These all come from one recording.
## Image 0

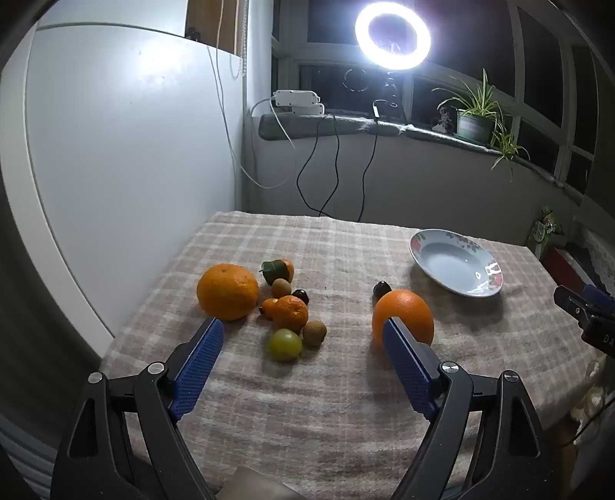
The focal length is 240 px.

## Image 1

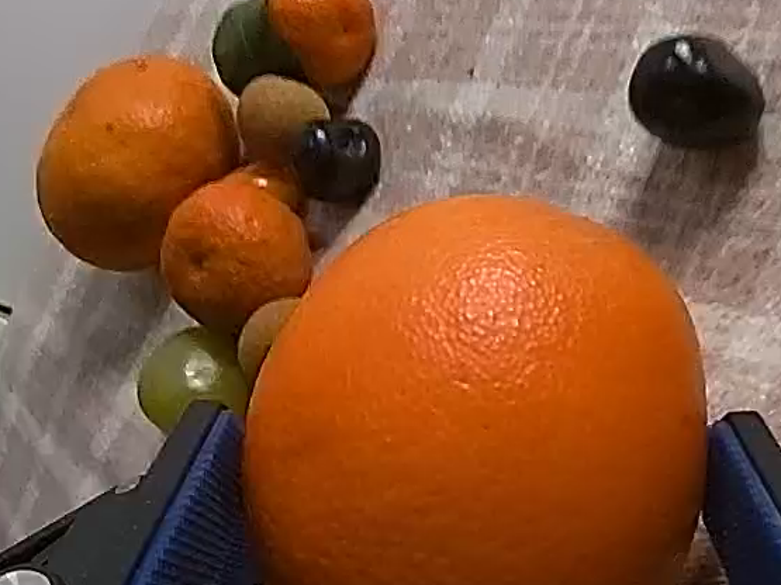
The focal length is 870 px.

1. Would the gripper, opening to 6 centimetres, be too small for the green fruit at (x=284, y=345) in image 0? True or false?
false
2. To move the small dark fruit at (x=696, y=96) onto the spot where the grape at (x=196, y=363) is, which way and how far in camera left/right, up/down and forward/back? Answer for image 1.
left 11.1 centimetres, down 6.1 centimetres and forward 6.2 centimetres
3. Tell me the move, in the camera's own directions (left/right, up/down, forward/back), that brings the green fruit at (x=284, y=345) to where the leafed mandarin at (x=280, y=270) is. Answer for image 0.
left 1.1 centimetres, up 6.9 centimetres and forward 8.1 centimetres
